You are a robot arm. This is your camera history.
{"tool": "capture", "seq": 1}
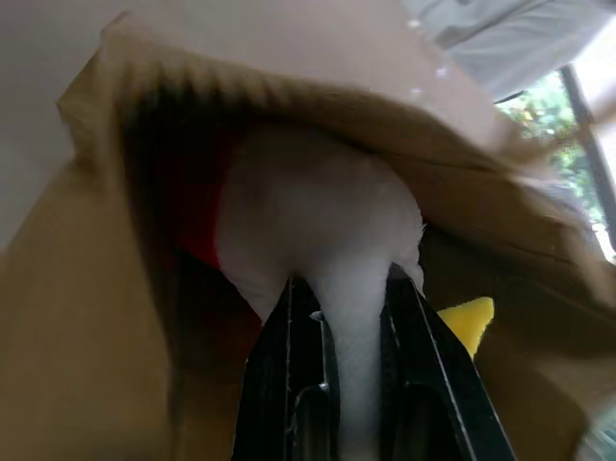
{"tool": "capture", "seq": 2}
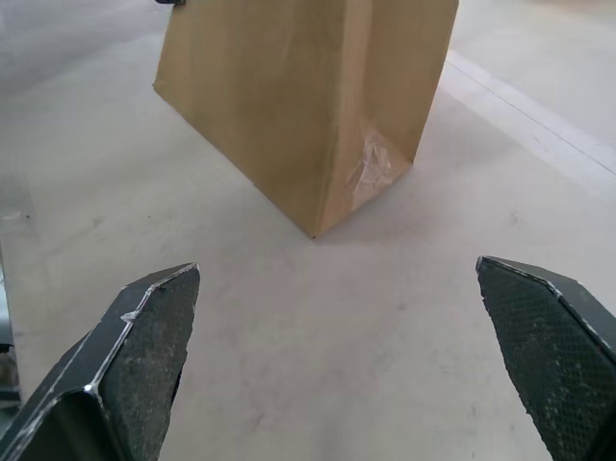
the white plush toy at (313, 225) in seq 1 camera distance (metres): 0.083
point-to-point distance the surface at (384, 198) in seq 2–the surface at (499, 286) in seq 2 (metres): 0.159
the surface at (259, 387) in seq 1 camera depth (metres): 0.061
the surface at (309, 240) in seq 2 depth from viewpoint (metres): 0.227
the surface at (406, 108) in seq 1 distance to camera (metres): 0.070
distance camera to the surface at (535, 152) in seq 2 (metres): 0.282
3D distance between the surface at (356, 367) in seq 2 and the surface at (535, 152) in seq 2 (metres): 0.218
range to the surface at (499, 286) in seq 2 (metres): 0.091
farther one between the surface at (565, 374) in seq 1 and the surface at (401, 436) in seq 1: surface at (565, 374) in seq 1
